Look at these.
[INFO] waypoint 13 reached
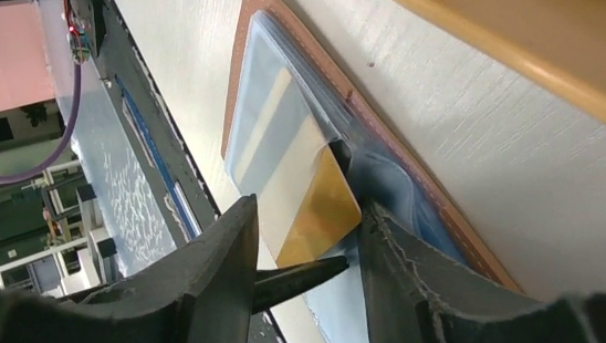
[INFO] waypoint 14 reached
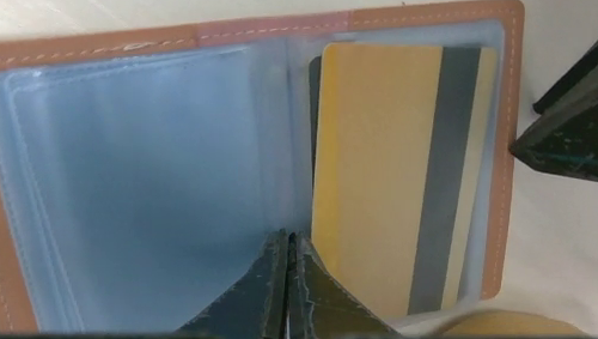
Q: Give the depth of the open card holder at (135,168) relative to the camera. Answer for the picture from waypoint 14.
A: Approx. 0.13 m
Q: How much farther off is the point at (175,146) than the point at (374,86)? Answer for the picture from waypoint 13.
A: Approx. 0.19 m
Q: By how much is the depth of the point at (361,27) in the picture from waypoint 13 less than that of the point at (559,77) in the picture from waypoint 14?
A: 0.05 m
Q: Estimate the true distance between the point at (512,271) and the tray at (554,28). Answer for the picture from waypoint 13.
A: Approx. 0.08 m
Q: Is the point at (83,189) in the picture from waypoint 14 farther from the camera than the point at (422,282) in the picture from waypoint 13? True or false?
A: True
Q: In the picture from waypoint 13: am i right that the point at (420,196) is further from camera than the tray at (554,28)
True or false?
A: True
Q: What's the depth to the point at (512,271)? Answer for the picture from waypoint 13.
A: Approx. 0.11 m
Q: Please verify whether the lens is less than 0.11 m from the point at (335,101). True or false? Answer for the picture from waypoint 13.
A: False
